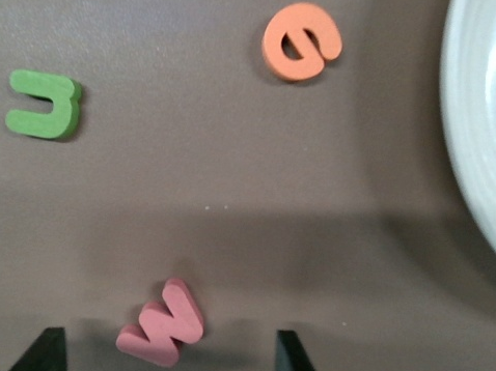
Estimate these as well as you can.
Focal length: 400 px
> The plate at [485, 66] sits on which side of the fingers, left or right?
right
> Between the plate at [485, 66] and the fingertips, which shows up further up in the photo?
the plate at [485, 66]
